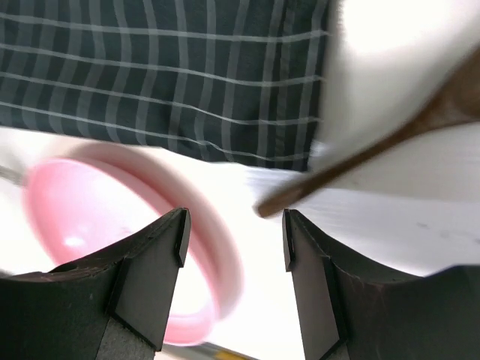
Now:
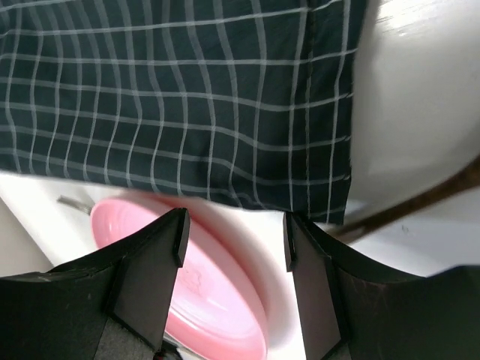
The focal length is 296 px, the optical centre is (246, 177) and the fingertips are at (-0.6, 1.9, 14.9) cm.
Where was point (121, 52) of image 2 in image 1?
out of view
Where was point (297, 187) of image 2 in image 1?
[266, 129]
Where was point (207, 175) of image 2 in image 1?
[169, 121]
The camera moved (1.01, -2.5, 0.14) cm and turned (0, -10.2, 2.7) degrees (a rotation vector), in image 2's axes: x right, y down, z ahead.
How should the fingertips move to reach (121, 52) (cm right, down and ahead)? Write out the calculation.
Match in image 1: out of view, so can't triangulate
Depth by eye ~ 15.7 cm
Right of the camera ~ -6.8 cm
Down from the camera ~ -6.8 cm
Offset = (right, down, depth) - fingertips = (-6.8, -6.8, 15.7) - (-0.6, 1.9, 14.9) = (-6.2, -8.7, 0.8) cm
Between the fingers? no
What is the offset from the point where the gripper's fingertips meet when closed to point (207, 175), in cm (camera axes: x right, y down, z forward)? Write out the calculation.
Match in image 1: (169, 121)
Lens distortion: small
Corrected for the turn = (169, 121) rotated by (0, 10.2, -2.7) degrees = (221, 125)
Shift in y = 125 - 175 = -50 px
Pixels from centre = 125 - 177 = -52 px
Depth = (focal length * move down - pixels from centre * move ahead) / shift = (296 * (-2.5) - (-52) * 0.14) / (-50) = (-740 - (-7.28)) / (-50) = -732.72 / (-50) = 14.7 cm
Right of the camera = (x - centre x) * depth / focal length = (207 - 246) * 14.7 / 296 = -1.9 cm
Down from the camera = (y - centre y) * depth / focal length = (175 - 177) * 14.7 / 296 = -0.1 cm
Offset = (right, down, depth) - fingertips = (-1.9, -0.1, 14.7) - (-0.6, 1.9, 14.9) = (-1.3, -2.0, -0.2) cm
Between the fingers? maybe
